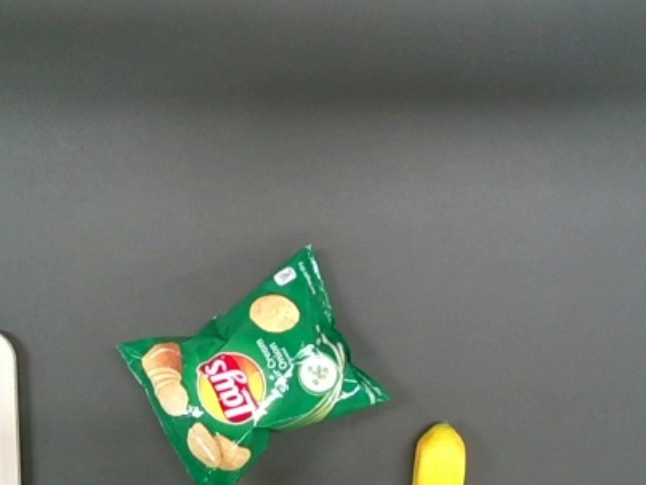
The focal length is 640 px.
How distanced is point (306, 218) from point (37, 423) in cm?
32.9

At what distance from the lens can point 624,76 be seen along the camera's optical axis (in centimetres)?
58.8

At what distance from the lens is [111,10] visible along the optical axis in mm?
600

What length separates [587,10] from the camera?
1.924ft

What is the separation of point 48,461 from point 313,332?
29.9 centimetres

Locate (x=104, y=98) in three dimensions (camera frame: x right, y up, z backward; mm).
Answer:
(-200, 132, -603)

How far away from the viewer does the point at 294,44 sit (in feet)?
1.954

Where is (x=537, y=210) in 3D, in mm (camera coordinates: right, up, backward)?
(201, 30, -592)

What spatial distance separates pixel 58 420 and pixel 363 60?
0.449 m

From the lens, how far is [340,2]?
59.2cm

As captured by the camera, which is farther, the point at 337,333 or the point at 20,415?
the point at 20,415

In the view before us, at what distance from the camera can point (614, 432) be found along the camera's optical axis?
59.7cm

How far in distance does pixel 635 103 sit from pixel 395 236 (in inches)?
9.91

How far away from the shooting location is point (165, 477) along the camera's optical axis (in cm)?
61.6

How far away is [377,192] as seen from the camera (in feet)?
1.961

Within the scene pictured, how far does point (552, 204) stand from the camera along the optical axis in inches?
23.30

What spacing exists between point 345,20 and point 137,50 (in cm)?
19.2

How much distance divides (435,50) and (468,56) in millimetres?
31

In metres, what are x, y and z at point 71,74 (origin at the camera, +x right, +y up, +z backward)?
(-0.230, 0.153, -0.603)
